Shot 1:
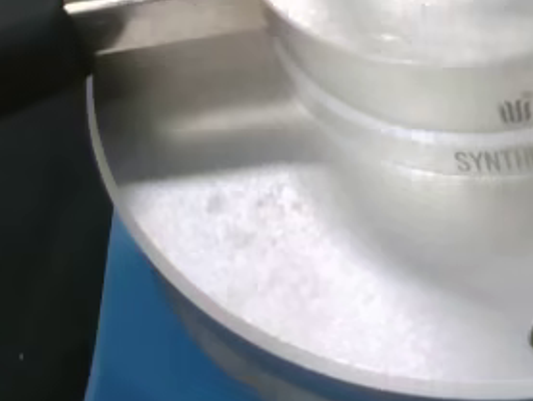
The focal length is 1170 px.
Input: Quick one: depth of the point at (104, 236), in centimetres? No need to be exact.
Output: 30 centimetres
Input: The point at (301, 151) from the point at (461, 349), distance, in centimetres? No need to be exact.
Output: 4 centimetres
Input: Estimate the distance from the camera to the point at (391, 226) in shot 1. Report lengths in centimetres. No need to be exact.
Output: 17 centimetres
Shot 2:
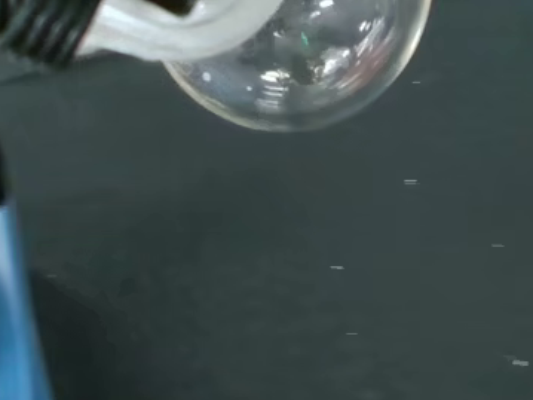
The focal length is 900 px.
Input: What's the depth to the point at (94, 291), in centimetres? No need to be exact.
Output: 38 centimetres
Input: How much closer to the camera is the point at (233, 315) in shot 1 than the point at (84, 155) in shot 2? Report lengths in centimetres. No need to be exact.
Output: 27 centimetres
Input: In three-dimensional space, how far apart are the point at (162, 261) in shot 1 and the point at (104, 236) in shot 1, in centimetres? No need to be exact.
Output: 12 centimetres
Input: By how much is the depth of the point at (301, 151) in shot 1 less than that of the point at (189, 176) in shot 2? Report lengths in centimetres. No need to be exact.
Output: 23 centimetres
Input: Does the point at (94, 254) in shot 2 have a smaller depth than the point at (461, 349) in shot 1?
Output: no
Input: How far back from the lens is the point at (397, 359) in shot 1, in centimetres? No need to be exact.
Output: 16 centimetres
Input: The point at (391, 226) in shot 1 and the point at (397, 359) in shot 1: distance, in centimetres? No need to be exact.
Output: 2 centimetres
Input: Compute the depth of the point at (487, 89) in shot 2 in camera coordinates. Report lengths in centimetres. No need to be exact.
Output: 42 centimetres
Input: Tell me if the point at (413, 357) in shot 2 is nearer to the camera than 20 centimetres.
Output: no
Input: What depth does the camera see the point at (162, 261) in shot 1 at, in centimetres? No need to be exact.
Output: 18 centimetres
